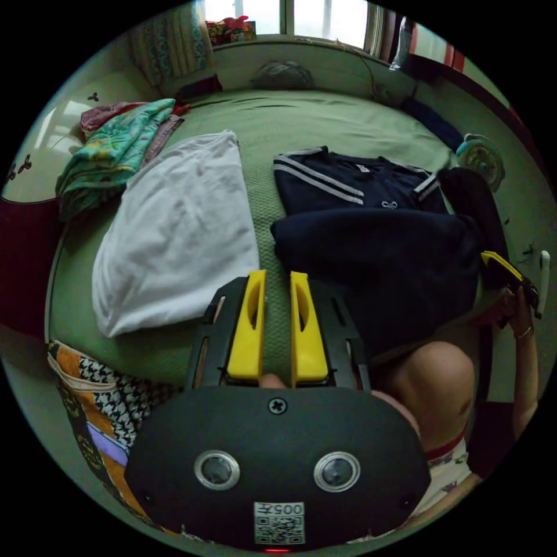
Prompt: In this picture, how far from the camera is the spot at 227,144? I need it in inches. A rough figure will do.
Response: Estimated at 11 inches.

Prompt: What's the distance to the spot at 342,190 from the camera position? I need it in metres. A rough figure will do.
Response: Depth: 0.30 metres.

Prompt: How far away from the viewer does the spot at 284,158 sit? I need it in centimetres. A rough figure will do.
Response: The spot at 284,158 sits about 30 centimetres away.

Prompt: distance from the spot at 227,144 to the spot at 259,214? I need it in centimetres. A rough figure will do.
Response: Approximately 19 centimetres.

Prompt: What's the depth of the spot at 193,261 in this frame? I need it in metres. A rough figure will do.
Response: Roughly 0.24 metres.

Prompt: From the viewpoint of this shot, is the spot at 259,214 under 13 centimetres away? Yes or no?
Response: no

